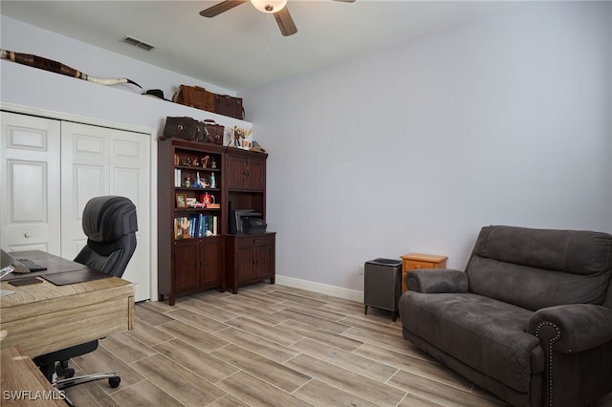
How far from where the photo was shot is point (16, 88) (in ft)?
9.68

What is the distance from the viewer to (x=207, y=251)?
4.12 meters

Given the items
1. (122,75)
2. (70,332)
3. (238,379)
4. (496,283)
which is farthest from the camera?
(122,75)

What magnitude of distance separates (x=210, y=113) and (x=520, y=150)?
3781 millimetres

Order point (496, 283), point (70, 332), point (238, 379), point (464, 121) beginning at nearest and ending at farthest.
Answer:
point (70, 332), point (238, 379), point (496, 283), point (464, 121)

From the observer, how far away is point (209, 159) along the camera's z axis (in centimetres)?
441

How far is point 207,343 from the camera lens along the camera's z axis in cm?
271

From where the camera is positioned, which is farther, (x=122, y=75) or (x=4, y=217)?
(x=122, y=75)

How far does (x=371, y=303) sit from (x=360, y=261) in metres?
0.63

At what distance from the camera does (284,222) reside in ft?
15.4

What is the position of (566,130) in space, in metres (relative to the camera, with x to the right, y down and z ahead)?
(2.16, -0.61, 2.65)

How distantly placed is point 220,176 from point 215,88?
1602 mm

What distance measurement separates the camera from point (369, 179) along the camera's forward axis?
151 inches

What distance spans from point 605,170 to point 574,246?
768 millimetres

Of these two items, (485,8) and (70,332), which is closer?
(70,332)

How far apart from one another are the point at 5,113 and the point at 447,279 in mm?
4215

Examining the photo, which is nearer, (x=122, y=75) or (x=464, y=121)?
(x=464, y=121)

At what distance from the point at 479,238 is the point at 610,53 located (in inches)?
67.9

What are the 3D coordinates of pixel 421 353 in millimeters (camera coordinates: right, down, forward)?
(925, 1202, 2568)

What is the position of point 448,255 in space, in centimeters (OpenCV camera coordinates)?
(144, 53, 325)

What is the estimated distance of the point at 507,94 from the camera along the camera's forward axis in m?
2.92

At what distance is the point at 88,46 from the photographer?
3639 mm

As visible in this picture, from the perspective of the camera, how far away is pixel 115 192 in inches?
143
